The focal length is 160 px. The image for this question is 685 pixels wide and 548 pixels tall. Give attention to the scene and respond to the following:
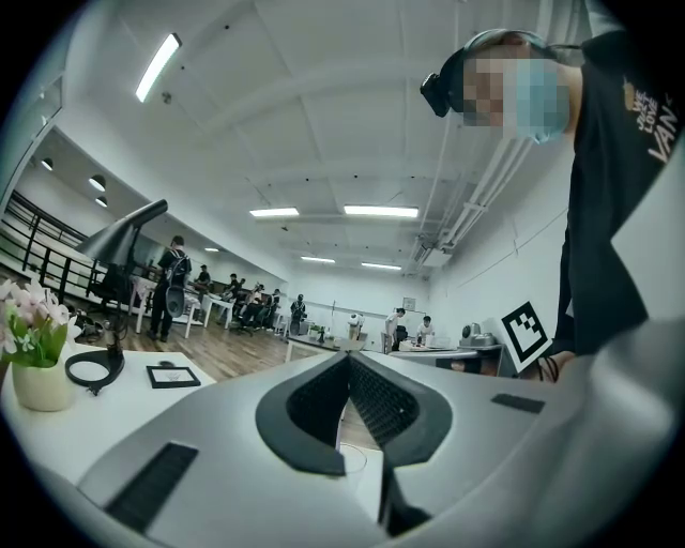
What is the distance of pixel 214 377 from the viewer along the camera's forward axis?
55.14 inches

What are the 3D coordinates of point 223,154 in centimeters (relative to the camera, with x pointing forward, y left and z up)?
(254.8, 261.0, 258.7)

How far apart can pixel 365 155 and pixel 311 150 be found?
0.968 meters

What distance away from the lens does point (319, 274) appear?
5.633 meters

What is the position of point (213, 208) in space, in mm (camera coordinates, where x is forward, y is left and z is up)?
(3330, 3336, 1682)

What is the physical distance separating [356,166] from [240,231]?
376.9 cm

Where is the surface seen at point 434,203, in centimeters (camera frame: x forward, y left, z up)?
(301.8, -192.6, 148.2)

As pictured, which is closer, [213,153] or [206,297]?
[213,153]

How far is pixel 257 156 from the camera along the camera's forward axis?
2.667 metres

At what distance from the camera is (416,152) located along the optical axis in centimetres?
213.3

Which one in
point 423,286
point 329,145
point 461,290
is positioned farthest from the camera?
point 423,286

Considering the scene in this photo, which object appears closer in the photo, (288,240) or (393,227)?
(393,227)

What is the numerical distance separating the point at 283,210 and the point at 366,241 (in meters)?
2.636

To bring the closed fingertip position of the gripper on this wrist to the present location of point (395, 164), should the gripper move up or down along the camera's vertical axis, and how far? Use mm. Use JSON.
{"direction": "up", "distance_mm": 1941}

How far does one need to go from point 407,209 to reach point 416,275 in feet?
11.912

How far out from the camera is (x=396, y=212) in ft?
7.950

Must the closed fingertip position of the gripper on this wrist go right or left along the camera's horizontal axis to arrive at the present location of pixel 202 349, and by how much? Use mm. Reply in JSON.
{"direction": "left", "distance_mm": 2266}

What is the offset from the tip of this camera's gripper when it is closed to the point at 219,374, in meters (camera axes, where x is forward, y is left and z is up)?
(1.416, 1.543, -1.203)

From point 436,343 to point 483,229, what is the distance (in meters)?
2.333

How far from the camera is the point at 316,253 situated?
221.53 inches

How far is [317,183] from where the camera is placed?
3203mm

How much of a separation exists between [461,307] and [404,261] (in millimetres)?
2589

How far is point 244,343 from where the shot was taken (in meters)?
3.130

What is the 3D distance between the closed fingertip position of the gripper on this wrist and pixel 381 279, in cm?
548.7

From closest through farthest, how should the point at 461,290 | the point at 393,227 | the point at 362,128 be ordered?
the point at 362,128
the point at 461,290
the point at 393,227

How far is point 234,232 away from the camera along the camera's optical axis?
410.5 cm
